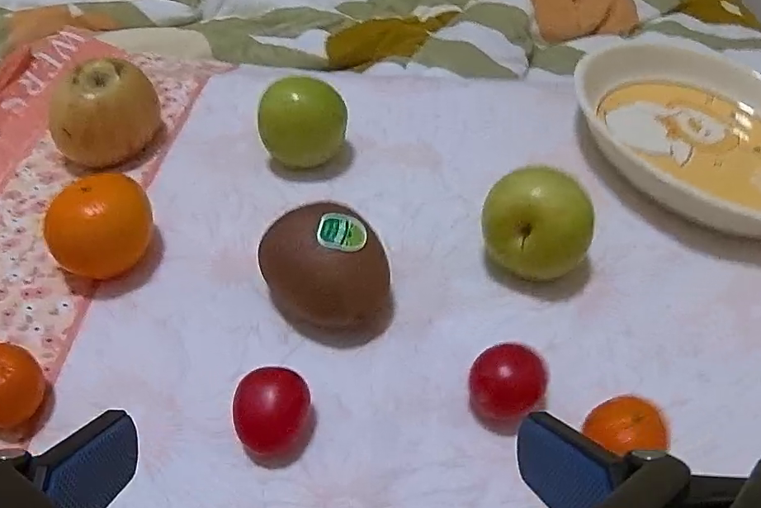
<question>Would recording the width of the red tomato near [271, 405] in place of the width of the kiwi near [321, 257] underestimate or overestimate the true width of the kiwi near [321, 257]?</question>
<answer>underestimate</answer>
<question>Is the right half of the image free of the part of the bowl near [716, 141]?</question>
<answer>no</answer>
<question>Which would be less likely to stick out past the edges of a small coaster if placed on it, the kiwi near [321, 257] or the red tomato near [271, 405]?</question>
<answer>the red tomato</answer>
